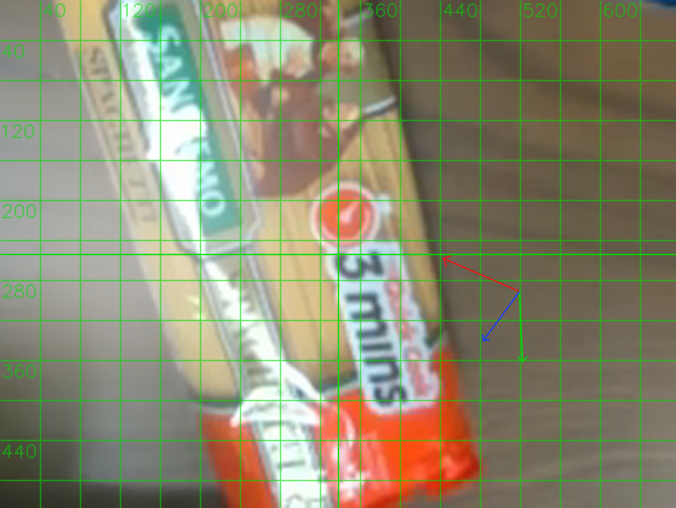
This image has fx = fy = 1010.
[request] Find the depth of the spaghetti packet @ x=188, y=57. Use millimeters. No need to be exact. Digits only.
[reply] 265
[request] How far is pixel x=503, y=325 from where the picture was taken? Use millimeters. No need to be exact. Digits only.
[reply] 364
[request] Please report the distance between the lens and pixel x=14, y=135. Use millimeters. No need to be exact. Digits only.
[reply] 291
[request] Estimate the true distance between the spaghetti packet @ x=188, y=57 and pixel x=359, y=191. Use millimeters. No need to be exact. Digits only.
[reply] 65
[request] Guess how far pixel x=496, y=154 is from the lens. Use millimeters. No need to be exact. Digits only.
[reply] 340
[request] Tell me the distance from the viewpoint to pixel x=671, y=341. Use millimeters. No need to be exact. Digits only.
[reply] 388
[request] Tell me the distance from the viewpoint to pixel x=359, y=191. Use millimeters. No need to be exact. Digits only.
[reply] 295
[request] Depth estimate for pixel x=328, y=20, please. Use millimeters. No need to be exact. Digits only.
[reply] 276
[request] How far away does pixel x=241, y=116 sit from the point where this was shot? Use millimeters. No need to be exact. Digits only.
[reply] 276
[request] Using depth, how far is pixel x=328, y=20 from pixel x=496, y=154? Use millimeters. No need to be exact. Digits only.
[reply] 90
